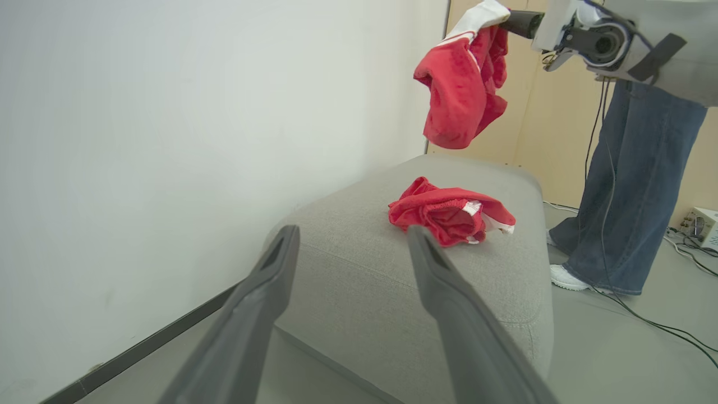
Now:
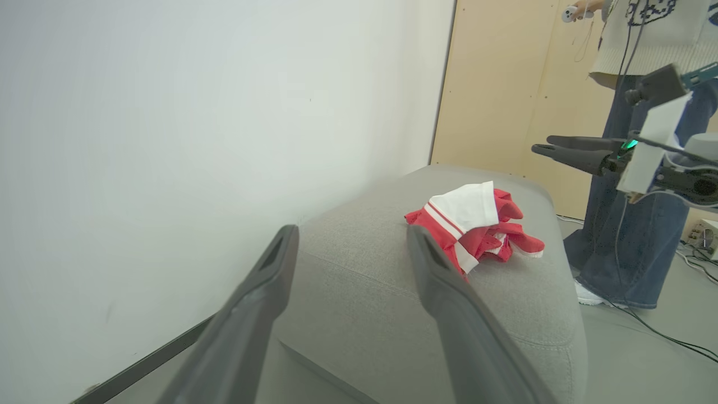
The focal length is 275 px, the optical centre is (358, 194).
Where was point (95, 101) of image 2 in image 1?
[90, 98]
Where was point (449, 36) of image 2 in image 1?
[445, 25]
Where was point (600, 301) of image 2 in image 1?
[585, 286]
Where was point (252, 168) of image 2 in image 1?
[244, 159]
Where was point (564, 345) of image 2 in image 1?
[527, 323]
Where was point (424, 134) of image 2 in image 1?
[420, 125]
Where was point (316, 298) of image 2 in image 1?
[302, 281]
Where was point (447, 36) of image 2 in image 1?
[443, 26]
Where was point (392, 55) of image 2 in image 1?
[385, 46]
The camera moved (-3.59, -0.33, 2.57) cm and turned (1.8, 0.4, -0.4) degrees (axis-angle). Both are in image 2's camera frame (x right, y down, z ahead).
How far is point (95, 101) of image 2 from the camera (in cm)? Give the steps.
Same point in image 1: (90, 98)
Lens distortion: too large to triangulate
Estimated depth ≈ 42.2 cm
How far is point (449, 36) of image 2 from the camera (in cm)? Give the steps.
Same point in image 1: (445, 25)
Lens distortion: small
Corrected for the turn = (445, 25) rotated by (-1.8, -0.4, 0.4) degrees = (442, 38)
Disparity in x = 442 − 449 = -7 px, too small to triangulate
Estimated depth ≈ 175.3 cm
